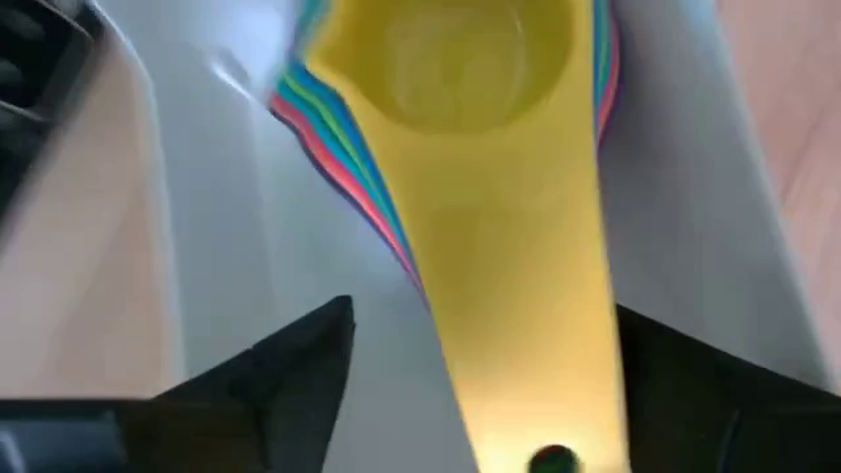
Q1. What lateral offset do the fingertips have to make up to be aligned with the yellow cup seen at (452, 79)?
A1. left by 0.005 m

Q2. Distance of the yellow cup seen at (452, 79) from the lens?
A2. 0.079 m

